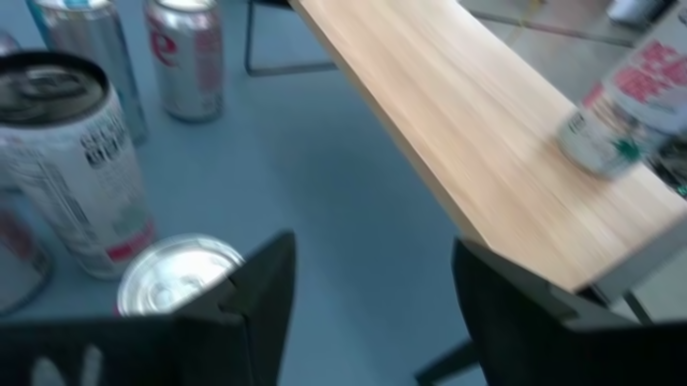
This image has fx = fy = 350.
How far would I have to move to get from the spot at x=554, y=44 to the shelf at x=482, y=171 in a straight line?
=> Approximately 374.3 centimetres
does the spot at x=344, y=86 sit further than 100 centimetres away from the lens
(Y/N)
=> N
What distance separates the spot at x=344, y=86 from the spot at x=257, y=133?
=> Approximately 17.0 centimetres
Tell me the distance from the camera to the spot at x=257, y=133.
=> Approximately 39.4 centimetres
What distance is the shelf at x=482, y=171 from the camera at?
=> Approximately 22.0 centimetres
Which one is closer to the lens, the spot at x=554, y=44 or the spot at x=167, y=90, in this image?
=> The spot at x=167, y=90
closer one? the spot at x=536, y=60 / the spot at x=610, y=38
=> The spot at x=536, y=60
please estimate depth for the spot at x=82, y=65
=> Approximately 17.5 centimetres
